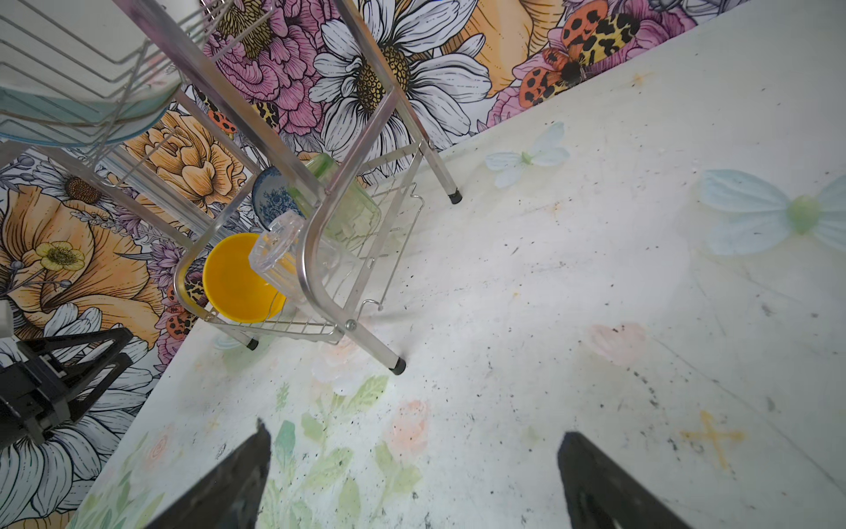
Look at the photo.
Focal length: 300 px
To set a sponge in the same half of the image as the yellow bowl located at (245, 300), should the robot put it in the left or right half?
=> left
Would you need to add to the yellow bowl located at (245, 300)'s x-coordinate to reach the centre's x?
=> yes
